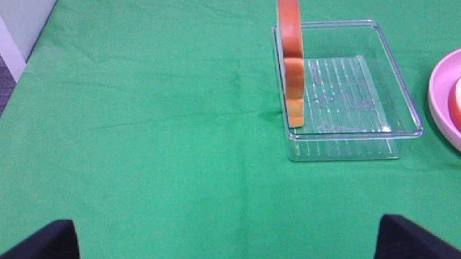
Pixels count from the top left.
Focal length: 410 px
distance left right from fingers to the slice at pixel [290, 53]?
Should be 68 mm right.

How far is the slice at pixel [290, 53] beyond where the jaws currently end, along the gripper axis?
Roughly 299 mm.

